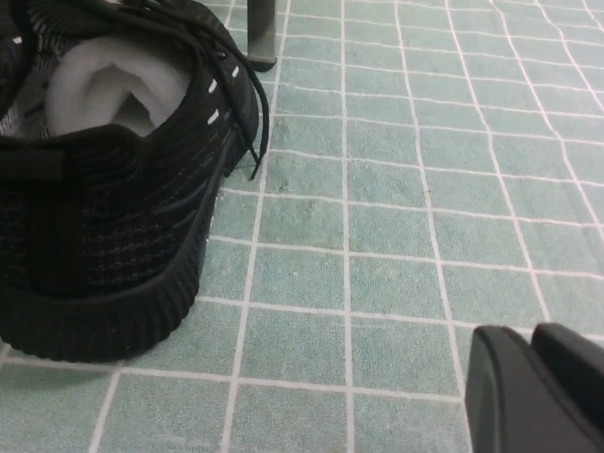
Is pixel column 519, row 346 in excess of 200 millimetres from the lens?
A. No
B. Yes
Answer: A.
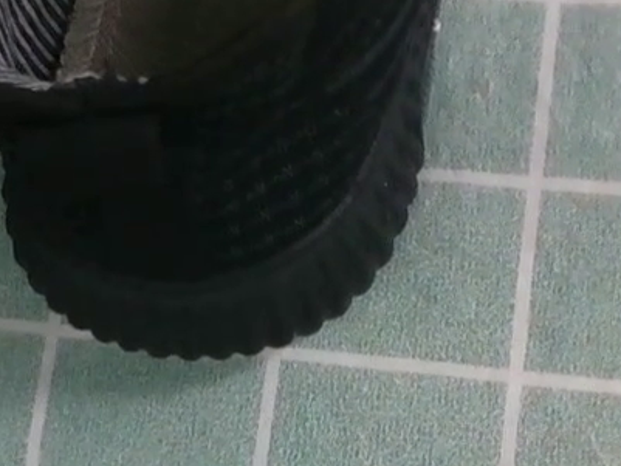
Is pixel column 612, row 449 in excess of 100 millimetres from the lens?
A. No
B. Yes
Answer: B.
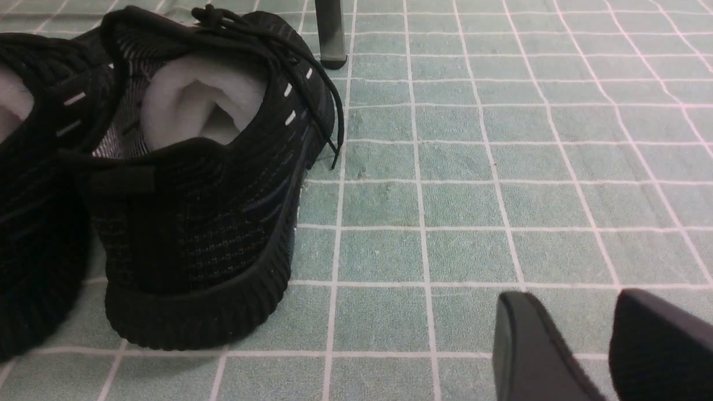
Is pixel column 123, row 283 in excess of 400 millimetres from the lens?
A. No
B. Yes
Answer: A.
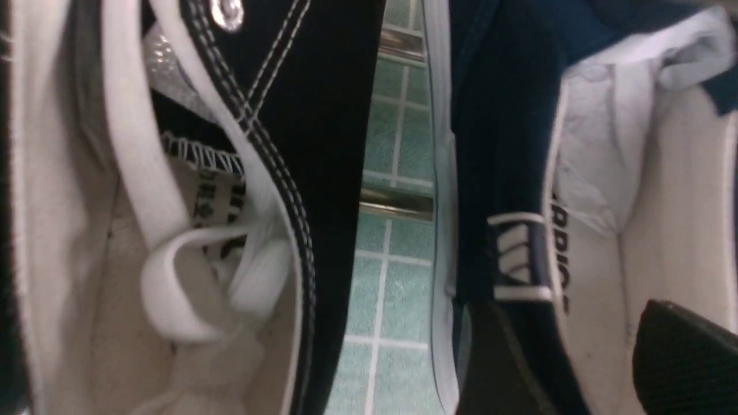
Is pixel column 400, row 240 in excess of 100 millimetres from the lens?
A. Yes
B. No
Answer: A.
